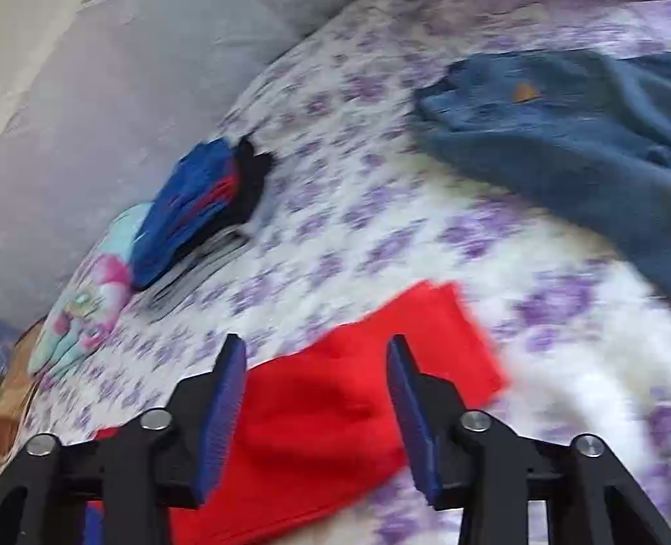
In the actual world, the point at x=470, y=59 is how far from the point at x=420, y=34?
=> 31.4 centimeters.
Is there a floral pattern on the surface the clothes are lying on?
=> Yes, the white fabric underneath is printed with purple flowers.
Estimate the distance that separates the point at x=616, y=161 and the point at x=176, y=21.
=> 88.8 centimeters.
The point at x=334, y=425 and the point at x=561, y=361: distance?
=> 10.7 centimeters.
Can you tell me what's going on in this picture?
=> Two dark gripper fingers hover over a red piece of cloth on a white, purple-flowered fabric, with blue denim to the right and a stack of folded fabric items at the back left.
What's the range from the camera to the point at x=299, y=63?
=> 72.8 centimeters.
